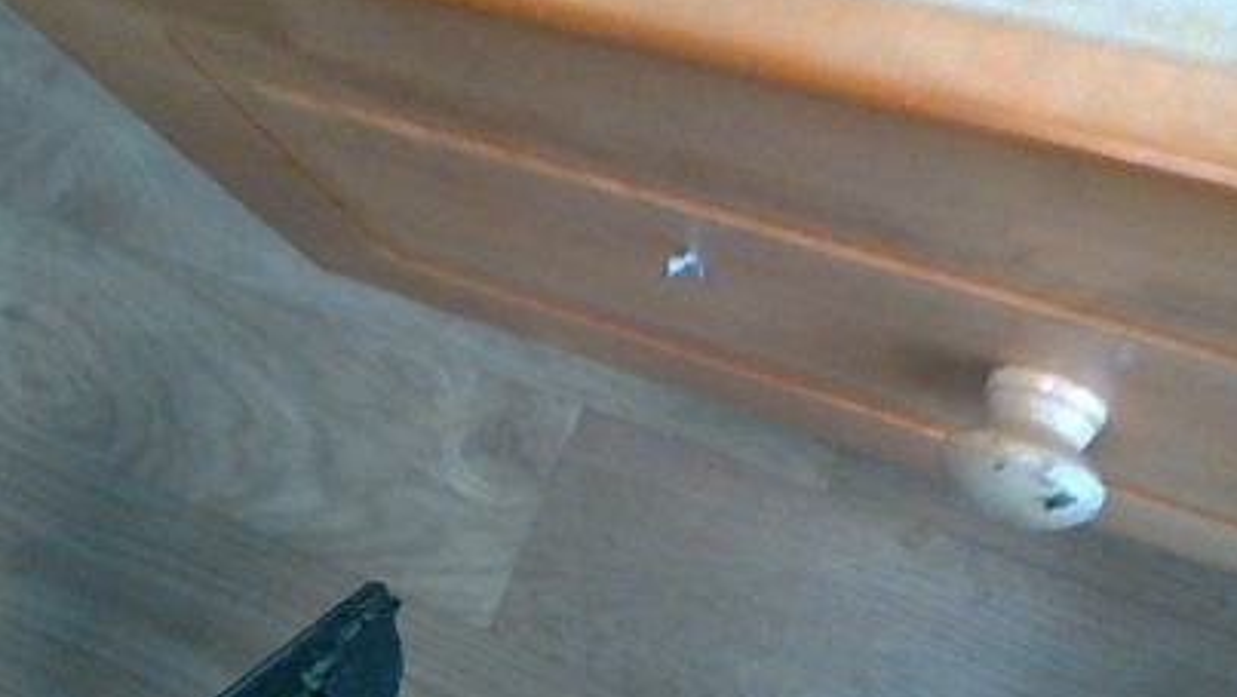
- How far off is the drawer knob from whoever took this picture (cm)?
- About 17.2 cm
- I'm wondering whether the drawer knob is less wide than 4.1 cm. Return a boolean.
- True
